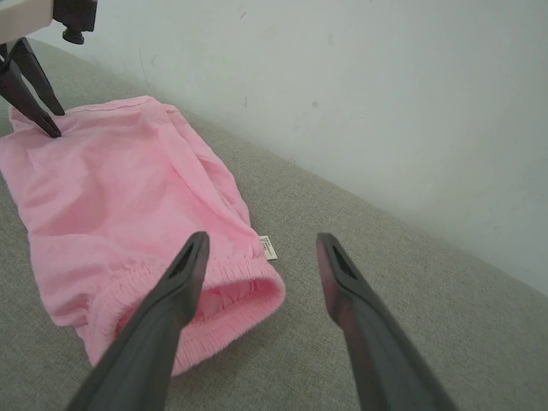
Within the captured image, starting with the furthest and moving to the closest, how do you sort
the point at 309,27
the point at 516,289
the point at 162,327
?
the point at 309,27 > the point at 516,289 > the point at 162,327

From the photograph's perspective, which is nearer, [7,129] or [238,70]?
[7,129]

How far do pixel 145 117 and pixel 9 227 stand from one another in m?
0.183

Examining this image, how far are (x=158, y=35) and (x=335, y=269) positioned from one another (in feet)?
1.954

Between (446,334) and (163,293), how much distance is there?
25.0 centimetres

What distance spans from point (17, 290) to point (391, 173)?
0.452m

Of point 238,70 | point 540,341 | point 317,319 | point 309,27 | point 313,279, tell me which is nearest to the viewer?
point 317,319

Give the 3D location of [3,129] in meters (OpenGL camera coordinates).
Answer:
(-0.276, 0.077, -0.267)

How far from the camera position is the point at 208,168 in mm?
283

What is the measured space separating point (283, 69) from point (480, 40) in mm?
251

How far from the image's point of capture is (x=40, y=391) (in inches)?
5.56

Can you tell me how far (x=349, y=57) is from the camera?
1.253 feet

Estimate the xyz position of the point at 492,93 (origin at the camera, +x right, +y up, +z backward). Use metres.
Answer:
(0.253, 0.130, -0.328)

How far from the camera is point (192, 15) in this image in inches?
18.12

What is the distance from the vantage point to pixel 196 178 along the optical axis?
0.252m

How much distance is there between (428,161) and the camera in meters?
0.406

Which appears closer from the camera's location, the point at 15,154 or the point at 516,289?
the point at 15,154

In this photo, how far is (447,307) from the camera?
0.259 meters

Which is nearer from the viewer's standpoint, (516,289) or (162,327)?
(162,327)

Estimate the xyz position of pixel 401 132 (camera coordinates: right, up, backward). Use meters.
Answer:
(0.179, 0.103, -0.402)

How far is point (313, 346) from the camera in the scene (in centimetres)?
19.6

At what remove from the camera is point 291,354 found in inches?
7.40

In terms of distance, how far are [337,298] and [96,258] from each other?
0.127 meters
